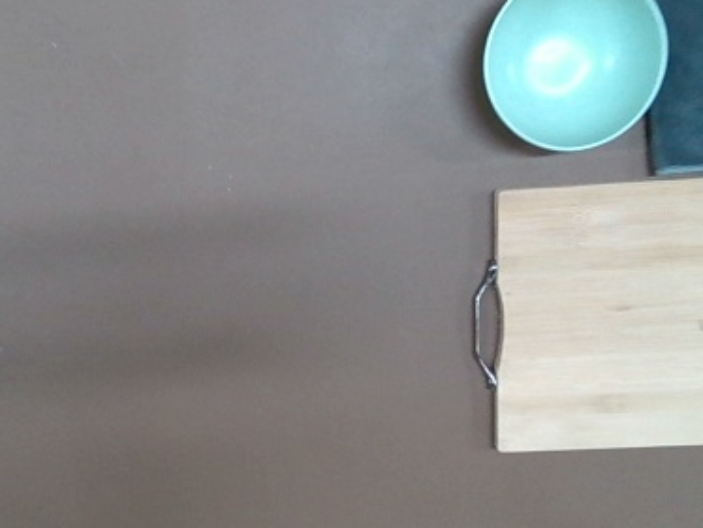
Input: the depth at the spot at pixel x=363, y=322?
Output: Roughly 64.6 cm from the viewpoint.
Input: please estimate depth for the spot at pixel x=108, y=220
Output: Its depth is about 62.2 cm.
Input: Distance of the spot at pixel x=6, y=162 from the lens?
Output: Close to 60.9 cm.
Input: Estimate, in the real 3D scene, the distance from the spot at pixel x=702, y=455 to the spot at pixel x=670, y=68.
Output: Just about 34.2 cm.
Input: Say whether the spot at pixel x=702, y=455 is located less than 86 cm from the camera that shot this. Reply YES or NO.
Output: YES
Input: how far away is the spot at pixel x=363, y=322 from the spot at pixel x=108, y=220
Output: Looks like 24.1 cm.
